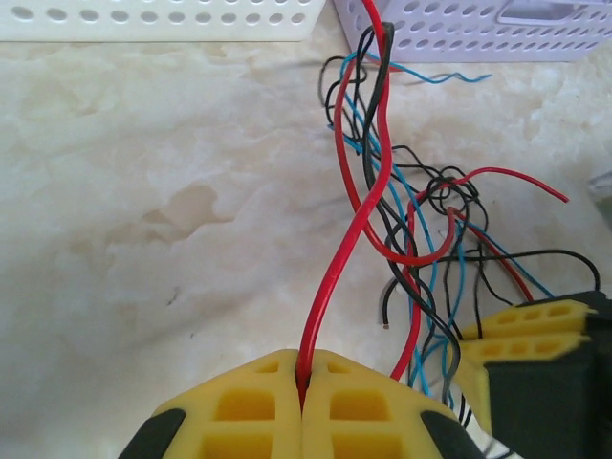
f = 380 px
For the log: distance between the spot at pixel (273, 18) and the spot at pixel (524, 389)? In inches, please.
About 9.1 in

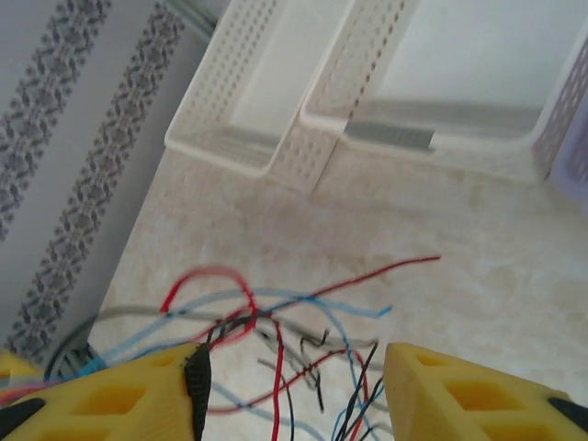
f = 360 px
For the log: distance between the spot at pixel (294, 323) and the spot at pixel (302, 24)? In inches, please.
About 17.0 in

